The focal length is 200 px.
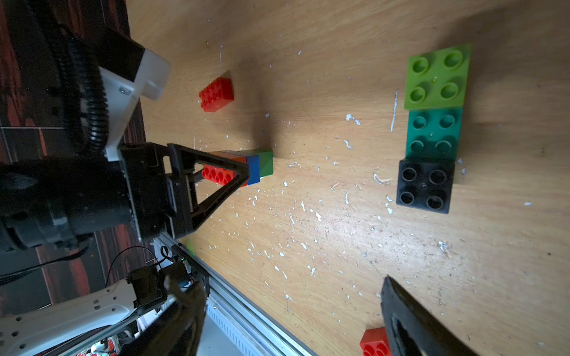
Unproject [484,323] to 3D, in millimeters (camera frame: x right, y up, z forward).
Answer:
(153, -107, 155)

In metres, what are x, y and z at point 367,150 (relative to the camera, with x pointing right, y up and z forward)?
(0.076, 0.023, 0.191)

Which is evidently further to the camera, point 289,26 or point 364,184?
point 289,26

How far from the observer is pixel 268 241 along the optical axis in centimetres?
31.2

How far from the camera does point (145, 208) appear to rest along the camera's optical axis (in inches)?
5.78

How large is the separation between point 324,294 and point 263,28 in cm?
32.4

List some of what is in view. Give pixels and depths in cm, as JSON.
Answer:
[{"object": "loose red long brick", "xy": [217, 93], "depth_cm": 30.7}]

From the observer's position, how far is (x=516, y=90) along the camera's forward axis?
126 mm

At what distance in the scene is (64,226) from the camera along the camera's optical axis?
0.467 ft

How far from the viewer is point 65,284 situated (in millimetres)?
598

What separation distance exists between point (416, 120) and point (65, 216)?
25.8 cm

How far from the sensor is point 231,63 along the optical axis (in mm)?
301

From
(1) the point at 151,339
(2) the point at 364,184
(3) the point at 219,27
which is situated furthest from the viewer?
(3) the point at 219,27

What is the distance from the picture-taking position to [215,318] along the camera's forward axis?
48.9cm

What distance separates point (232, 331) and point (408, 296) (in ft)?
1.60

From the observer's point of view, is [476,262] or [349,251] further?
[349,251]

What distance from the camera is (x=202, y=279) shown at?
48.0 centimetres

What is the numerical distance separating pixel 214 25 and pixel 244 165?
250 mm
